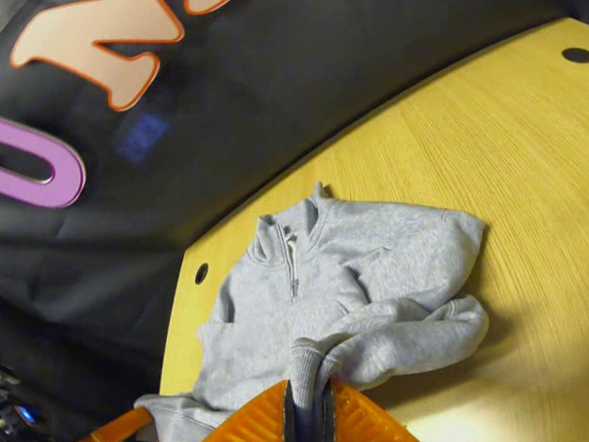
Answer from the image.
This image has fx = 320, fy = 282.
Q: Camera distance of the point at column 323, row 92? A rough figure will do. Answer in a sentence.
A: As far as I can tell, the point at column 323, row 92 is 0.44 metres from the camera.
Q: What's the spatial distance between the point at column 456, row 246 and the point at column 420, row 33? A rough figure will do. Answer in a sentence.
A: distance from the point at column 456, row 246 to the point at column 420, row 33 is roughly 0.37 metres
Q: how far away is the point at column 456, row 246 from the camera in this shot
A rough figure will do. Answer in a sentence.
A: From where the picture was taken, the point at column 456, row 246 is about 0.25 metres away.
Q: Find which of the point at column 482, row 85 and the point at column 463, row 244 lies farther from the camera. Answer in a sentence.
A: Seen from the camera, of the point at column 482, row 85 and the point at column 463, row 244 the further one is the point at column 482, row 85.
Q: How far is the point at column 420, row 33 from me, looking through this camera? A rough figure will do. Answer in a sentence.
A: The point at column 420, row 33 is at a depth of 0.36 metres.
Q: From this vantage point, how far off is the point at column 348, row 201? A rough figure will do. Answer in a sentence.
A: In this image, the depth of the point at column 348, row 201 is roughly 0.44 metres.
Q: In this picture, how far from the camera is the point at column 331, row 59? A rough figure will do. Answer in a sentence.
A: The range from the camera to the point at column 331, row 59 is 0.39 metres.
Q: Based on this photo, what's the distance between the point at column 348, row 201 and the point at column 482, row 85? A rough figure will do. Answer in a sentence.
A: The point at column 348, row 201 and the point at column 482, row 85 sit about 0.31 metres from each other.
